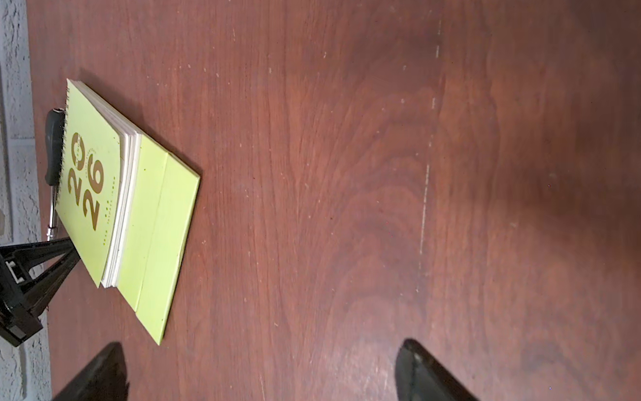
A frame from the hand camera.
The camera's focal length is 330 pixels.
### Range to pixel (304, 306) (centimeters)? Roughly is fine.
Approximately 19 centimeters.

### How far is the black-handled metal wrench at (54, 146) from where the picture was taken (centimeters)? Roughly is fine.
Looks like 32 centimeters.

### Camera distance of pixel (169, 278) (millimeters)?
I'd say 246 millimeters.

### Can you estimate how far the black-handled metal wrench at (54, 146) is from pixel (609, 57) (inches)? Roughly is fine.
~17 inches

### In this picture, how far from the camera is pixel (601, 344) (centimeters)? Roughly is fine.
The camera is 13 centimeters from pixel (601, 344).

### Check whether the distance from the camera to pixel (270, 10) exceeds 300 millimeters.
No.

